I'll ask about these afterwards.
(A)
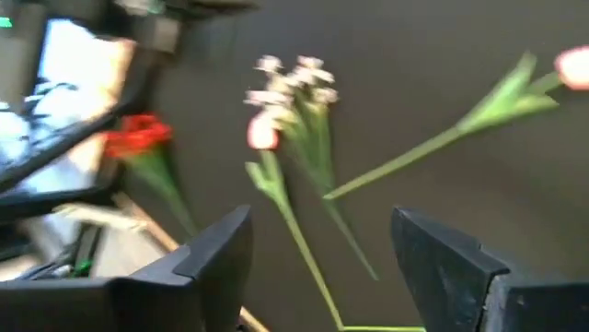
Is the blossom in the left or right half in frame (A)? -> right
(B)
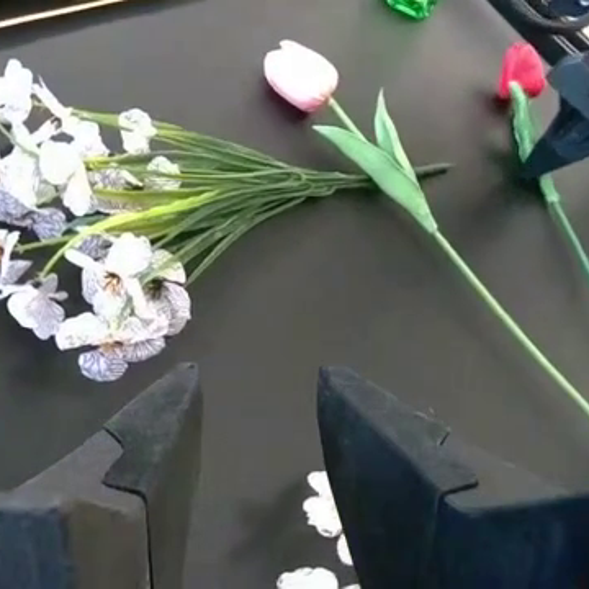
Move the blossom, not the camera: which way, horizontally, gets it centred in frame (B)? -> right
